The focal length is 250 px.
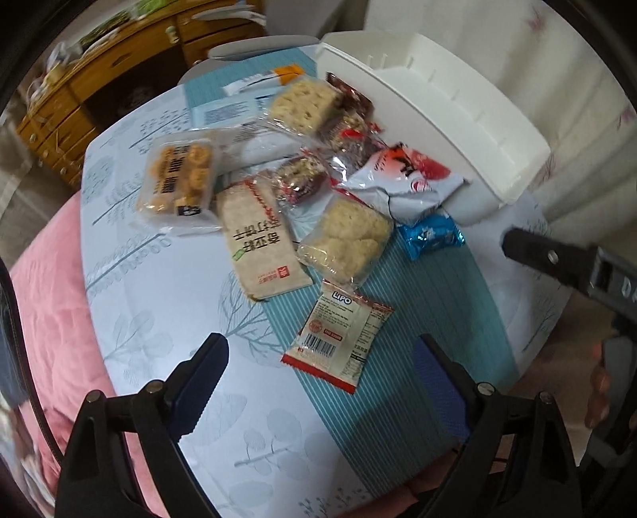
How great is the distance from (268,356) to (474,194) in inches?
9.88

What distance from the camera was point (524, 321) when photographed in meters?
0.233

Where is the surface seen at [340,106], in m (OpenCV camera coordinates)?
(0.028, -0.203, 0.253)

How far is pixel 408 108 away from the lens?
19.7 centimetres

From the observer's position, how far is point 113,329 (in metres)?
0.198

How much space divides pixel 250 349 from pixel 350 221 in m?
0.146

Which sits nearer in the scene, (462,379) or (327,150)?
(462,379)

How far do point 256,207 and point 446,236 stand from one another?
0.638ft

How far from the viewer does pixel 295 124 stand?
221 millimetres

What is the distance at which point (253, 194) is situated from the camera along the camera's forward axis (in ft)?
0.741

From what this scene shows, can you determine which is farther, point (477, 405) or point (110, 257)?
point (110, 257)

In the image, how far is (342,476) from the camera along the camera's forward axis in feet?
0.590

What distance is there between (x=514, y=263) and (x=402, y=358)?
0.209 meters

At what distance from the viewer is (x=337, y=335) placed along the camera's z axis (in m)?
0.203

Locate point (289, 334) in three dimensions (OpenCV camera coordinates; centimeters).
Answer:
(-2.5, 5.7, 21.4)

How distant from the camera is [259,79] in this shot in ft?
0.899

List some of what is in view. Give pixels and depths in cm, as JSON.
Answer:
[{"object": "table", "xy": [159, 279], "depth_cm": 21.6}, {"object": "LIPO packet", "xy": [339, 331], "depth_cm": 20.4}]
